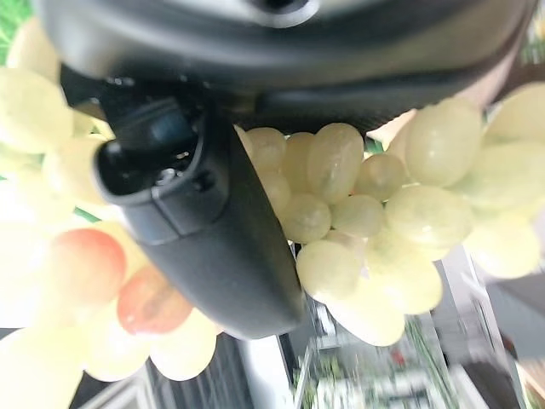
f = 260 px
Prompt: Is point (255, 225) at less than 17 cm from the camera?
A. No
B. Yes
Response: B

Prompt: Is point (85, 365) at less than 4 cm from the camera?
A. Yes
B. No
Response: B

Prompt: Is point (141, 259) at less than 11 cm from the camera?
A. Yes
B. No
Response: A

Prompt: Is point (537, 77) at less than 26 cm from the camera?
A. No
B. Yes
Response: B

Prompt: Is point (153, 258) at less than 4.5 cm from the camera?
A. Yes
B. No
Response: B

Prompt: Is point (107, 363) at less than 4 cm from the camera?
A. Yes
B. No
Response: B

